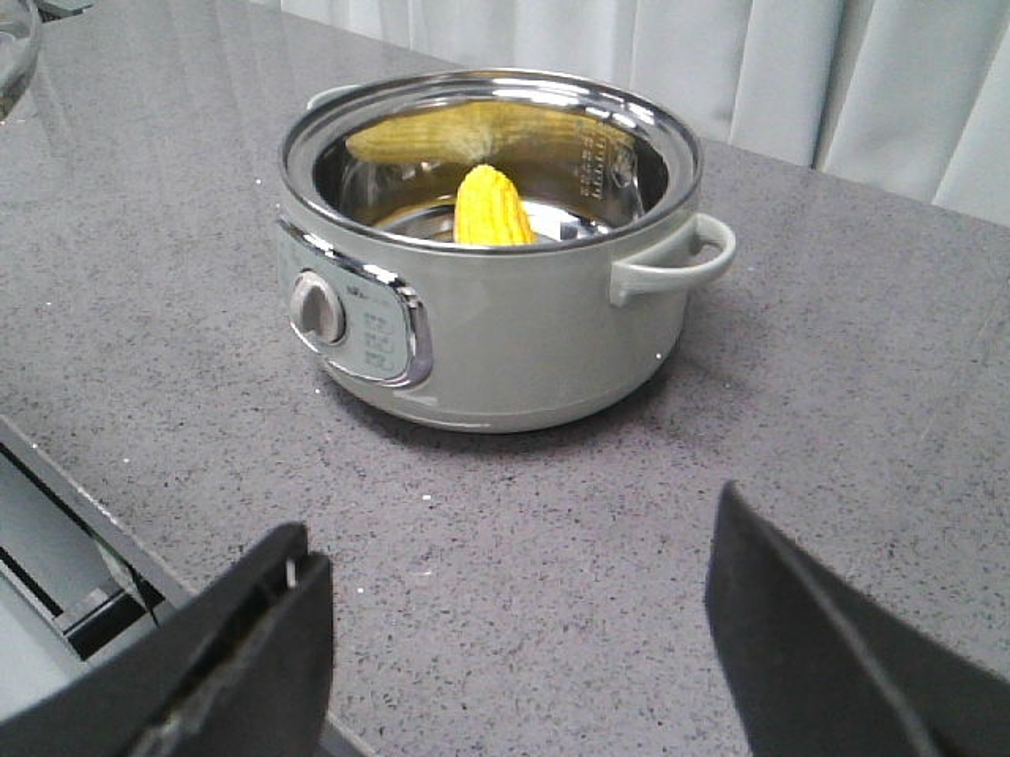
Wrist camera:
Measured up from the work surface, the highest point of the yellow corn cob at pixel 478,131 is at 11.5 centimeters.
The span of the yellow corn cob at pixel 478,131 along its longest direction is 16.9 centimeters.
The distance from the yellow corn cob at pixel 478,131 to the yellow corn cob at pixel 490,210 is 9.2 centimeters.
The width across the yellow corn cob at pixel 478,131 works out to 3.9 centimeters.
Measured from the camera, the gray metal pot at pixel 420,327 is 37.8 centimeters away.
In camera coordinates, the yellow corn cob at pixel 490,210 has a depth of 47.5 centimeters.
